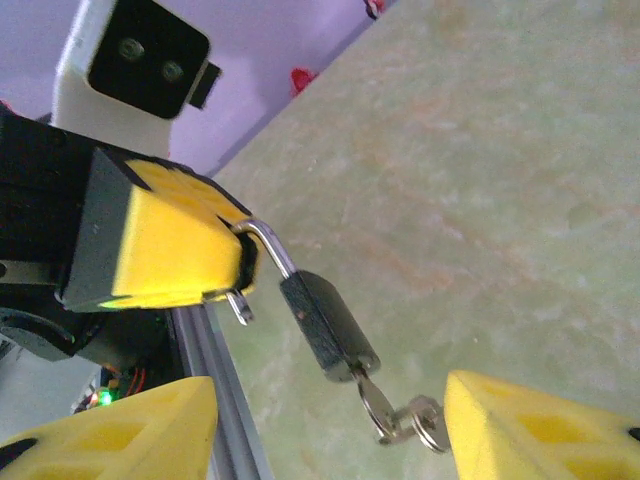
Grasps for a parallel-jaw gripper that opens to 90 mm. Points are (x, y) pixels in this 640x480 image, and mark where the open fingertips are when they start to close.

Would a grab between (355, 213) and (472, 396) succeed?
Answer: No

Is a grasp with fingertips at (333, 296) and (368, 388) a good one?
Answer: No

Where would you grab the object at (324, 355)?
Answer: [[304, 374], [394, 299]]

